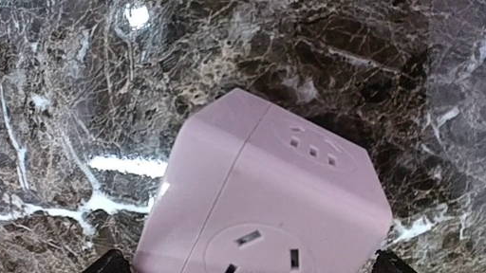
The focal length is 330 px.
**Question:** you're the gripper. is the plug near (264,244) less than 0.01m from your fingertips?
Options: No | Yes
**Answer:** No

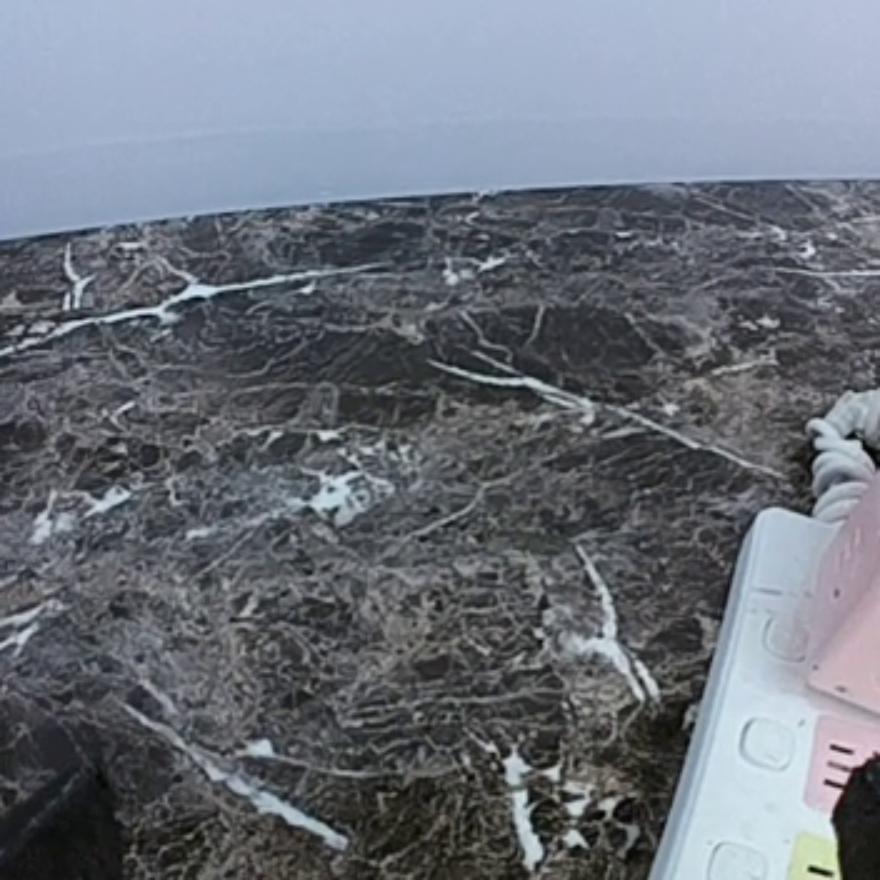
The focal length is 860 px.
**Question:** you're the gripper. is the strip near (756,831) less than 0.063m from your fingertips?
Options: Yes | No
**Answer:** No

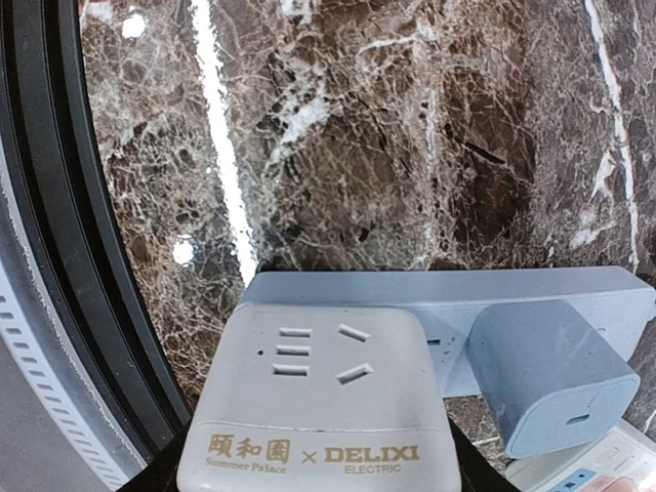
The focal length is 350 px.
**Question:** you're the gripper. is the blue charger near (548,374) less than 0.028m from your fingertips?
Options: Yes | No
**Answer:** No

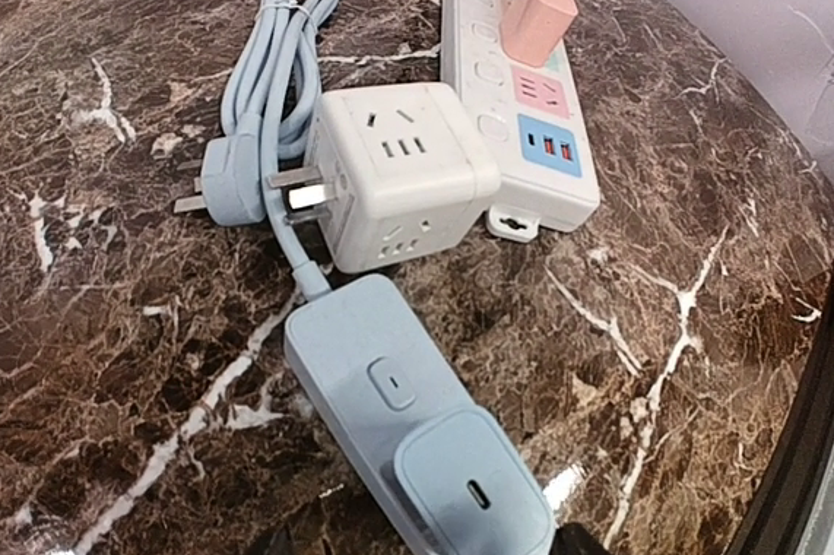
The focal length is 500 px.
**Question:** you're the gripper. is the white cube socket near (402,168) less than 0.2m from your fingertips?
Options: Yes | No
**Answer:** Yes

